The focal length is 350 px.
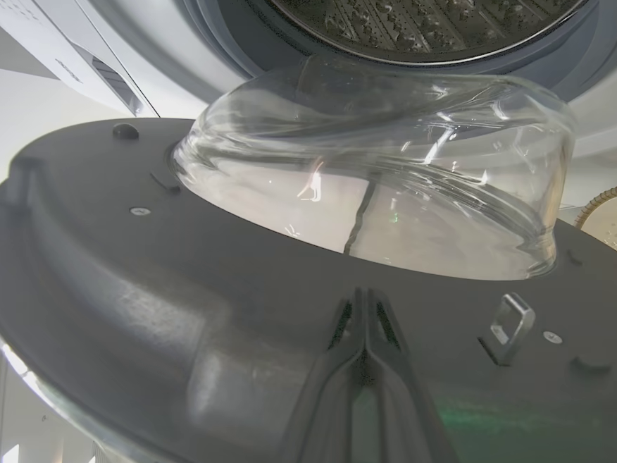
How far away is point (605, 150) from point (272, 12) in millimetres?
368

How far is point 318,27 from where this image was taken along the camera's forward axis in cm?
41.3

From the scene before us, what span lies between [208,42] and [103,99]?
21.3 centimetres

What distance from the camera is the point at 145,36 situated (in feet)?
0.957

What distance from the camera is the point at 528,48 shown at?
338 mm

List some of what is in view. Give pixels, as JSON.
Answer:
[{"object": "steel drum", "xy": [425, 15]}, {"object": "metal latch", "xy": [509, 325]}]

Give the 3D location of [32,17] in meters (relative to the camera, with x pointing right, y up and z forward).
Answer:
(-0.203, 0.158, 0.273)

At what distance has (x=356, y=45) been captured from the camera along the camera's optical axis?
0.443 m

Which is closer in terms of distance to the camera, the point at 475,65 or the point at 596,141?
the point at 596,141

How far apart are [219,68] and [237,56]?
3.7 centimetres

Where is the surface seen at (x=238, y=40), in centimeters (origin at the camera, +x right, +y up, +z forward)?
(-5.6, 15.3, 28.9)

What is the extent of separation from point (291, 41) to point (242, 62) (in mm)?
89

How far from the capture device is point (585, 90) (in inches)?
10.27

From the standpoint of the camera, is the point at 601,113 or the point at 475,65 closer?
the point at 601,113

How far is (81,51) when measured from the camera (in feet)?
1.040

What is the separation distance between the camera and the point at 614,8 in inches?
6.80

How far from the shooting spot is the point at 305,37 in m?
0.391
